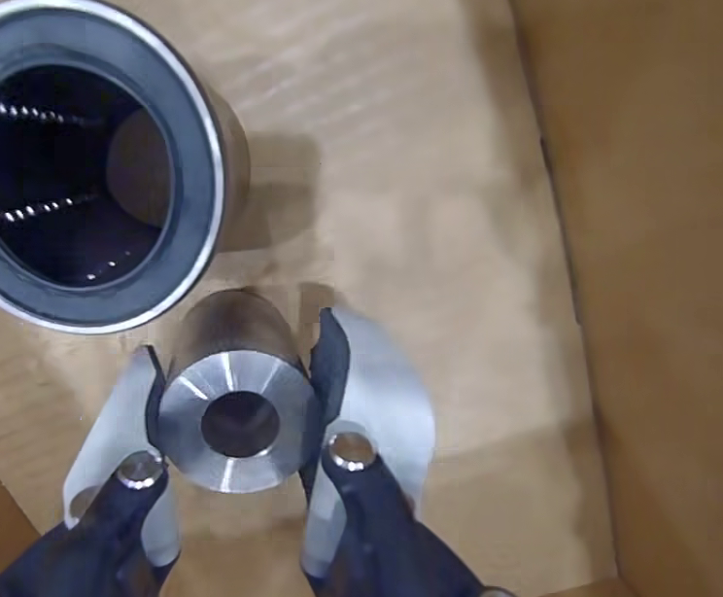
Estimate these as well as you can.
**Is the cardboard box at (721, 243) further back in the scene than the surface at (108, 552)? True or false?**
True

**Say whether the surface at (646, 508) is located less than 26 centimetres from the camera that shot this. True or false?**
True

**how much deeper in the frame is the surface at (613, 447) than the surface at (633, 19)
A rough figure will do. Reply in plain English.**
I'd say 7 centimetres.

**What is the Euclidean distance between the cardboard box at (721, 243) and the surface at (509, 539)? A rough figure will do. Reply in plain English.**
About 13 centimetres.

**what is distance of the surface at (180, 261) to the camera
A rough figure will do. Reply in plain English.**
About 7 centimetres from the camera.

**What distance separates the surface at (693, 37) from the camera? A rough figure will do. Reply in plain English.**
Somewhere near 9 centimetres.

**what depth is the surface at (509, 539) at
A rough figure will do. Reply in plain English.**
Depth: 18 centimetres.

